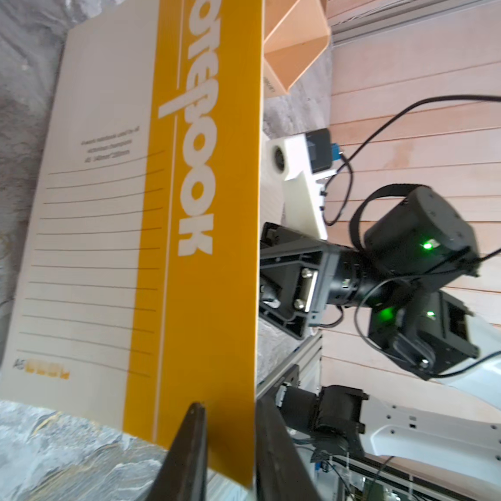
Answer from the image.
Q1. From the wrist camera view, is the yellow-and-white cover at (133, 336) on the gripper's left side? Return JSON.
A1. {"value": true}

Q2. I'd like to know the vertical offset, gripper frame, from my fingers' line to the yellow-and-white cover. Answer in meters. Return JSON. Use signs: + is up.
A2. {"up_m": 0.007}

